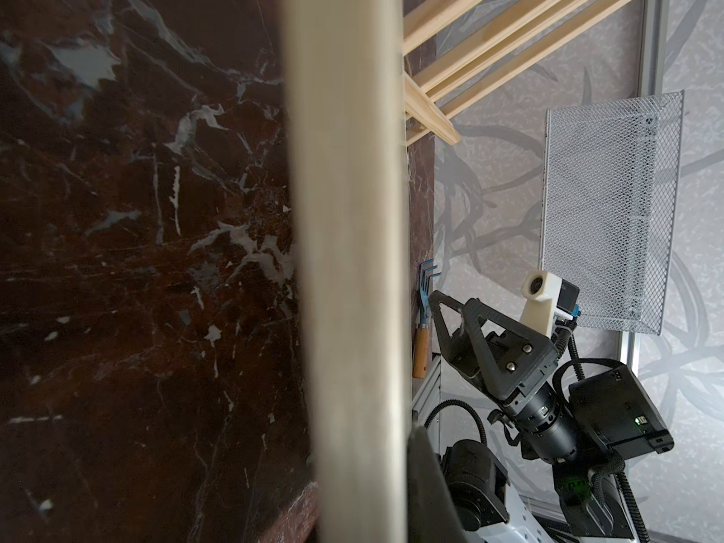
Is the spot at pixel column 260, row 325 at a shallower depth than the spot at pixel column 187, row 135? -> no
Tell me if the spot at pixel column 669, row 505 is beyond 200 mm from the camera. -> yes
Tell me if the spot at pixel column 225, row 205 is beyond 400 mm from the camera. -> no
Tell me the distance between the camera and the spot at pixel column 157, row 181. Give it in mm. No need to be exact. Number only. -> 152
